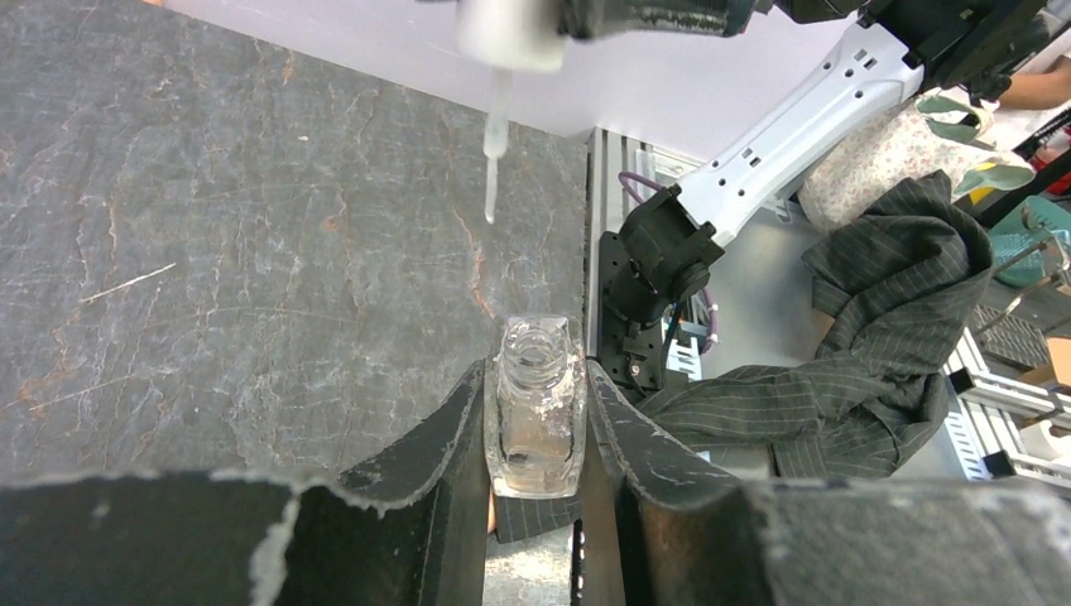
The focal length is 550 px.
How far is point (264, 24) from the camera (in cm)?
67.5
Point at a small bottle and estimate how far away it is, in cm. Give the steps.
Location: (533, 378)
Opposite edges: (535, 316), (535, 498)
Size in pixels = 498 - 316 = 182 px
Actual size ≈ 4.0 cm
Depth = focal length · actual size / size in pixels = 550 · 4.0 / 182 = 12.1 cm
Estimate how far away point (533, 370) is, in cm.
11.3
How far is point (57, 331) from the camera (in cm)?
39.8
